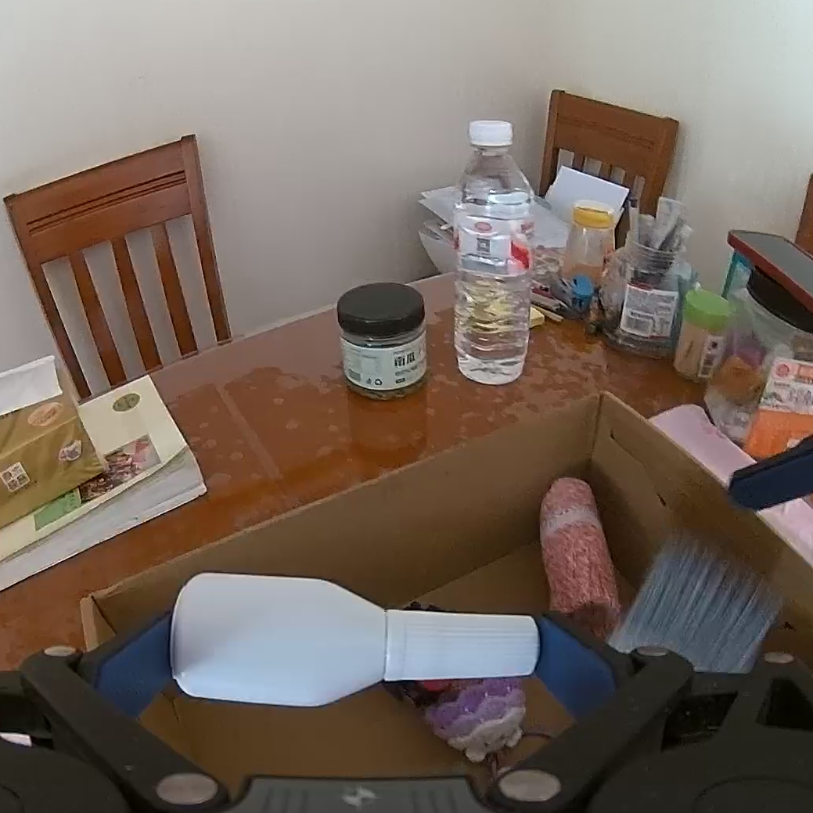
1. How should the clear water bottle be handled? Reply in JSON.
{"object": "clear water bottle", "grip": "around the middle of the body", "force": "gentle, to avoid crushing the plastic", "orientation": "keep upright"}
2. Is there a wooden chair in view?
Yes, there is.
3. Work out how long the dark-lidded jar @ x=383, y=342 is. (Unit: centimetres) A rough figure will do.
Approximately 10 centimetres.
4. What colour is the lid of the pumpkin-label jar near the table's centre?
The jar's lid is black.
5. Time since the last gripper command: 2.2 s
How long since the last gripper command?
The last gripper command was 2.2 s ago.
